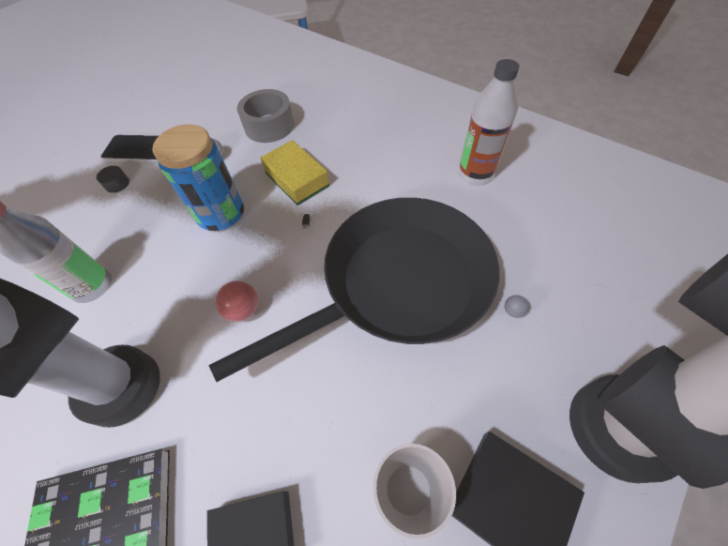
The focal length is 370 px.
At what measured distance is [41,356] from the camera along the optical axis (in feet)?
1.07

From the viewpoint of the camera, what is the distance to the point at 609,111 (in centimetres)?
182.5

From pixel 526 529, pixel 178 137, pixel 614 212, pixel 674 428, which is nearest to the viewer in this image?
pixel 674 428

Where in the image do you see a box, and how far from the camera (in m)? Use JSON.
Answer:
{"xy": [516, 502], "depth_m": 0.375}

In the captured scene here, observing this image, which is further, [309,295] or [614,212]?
[614,212]

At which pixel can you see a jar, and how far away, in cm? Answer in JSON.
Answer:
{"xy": [199, 176], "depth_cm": 50.8}

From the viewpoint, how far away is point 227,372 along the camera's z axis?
0.41 m

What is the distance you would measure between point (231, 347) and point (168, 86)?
0.68 metres

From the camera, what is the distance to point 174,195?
0.66m

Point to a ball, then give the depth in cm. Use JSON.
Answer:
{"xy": [236, 300], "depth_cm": 47.9}

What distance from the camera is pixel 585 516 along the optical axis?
38.8 cm

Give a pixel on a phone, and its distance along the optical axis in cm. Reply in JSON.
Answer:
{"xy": [130, 149], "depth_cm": 71.2}

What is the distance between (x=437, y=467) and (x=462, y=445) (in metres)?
0.08

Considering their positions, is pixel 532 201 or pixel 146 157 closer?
pixel 532 201

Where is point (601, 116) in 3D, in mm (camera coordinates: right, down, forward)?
(1153, -758, 1805)

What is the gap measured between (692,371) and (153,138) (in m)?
0.88

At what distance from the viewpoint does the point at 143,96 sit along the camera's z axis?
2.687 feet

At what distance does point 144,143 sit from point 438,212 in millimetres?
593

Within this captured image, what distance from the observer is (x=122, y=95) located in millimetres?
824

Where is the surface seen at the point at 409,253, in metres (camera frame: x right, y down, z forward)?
(0.069, -0.029, 0.566)

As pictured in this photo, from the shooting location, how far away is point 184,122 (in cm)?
76.4
